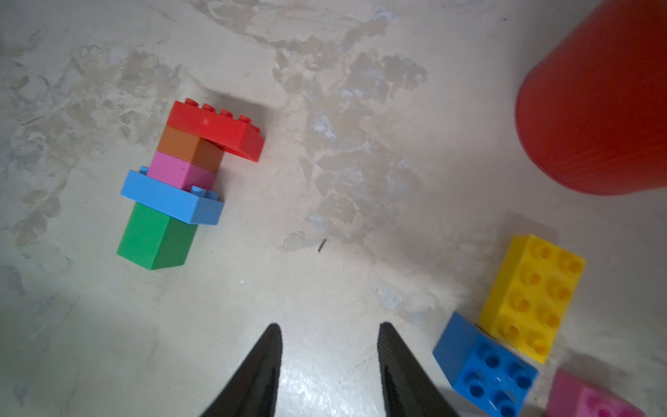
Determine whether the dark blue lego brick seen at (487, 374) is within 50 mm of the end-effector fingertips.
No.
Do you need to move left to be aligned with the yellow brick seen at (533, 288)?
No.
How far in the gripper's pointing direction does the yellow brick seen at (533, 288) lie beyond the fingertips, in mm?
44
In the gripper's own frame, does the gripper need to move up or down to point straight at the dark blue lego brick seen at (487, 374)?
down
